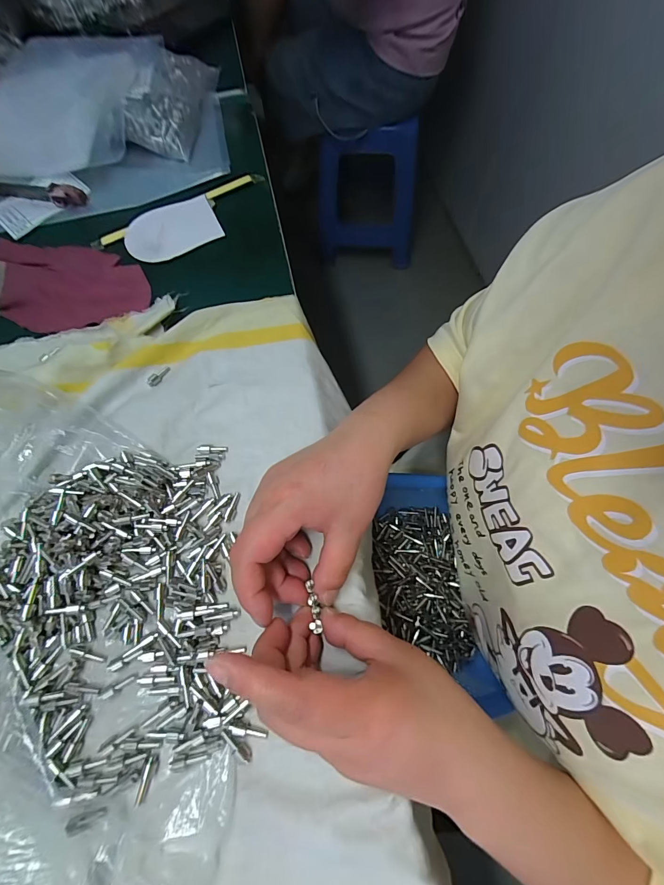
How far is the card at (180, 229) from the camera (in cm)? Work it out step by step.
Edges: (126, 251), (214, 212)
Physical size ≈ 10.2 cm
Size in pixels = √((214 - 126)² + (251 - 212)²) = 96 px
Focal length ≈ 370 px
Distance from the camera = focal length × physical size / size in pixels = 370 × 10.2 / 96 = 39.3 cm
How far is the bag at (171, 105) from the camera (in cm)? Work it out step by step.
Edges: (187, 55), (151, 153)
Physical size ≈ 13.1 cm
Size in pixels = √((187 - 151)² + (153 - 55)²) = 104 px
Distance from the camera = focal length × physical size / size in pixels = 370 × 13.1 / 104 = 46.6 cm
